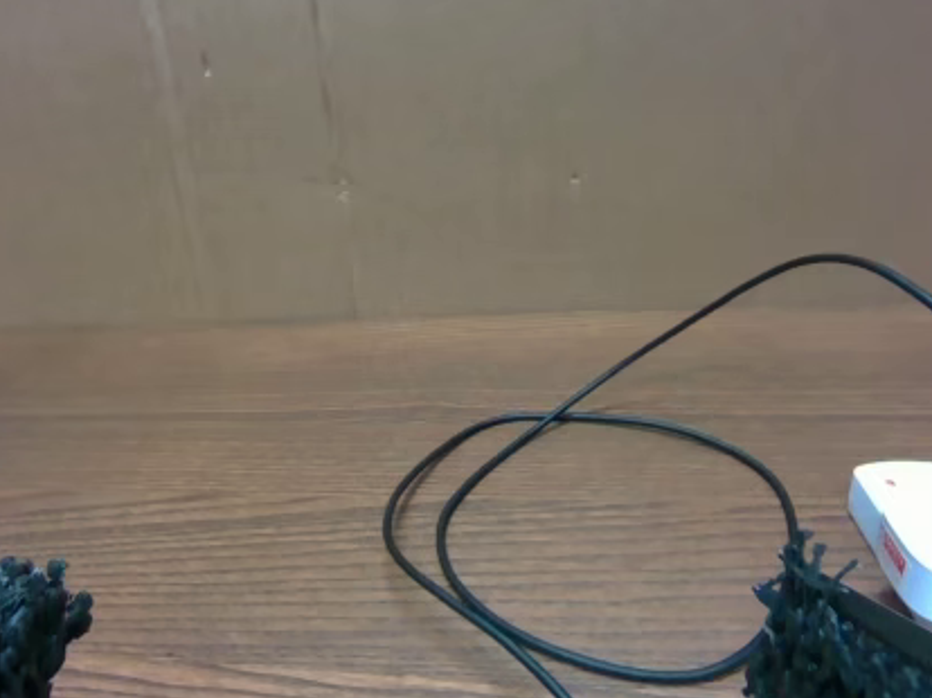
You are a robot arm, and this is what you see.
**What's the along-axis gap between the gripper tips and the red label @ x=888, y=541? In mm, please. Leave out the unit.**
165

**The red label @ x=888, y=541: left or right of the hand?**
right

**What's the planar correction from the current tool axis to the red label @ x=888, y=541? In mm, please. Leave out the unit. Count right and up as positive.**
191, -129

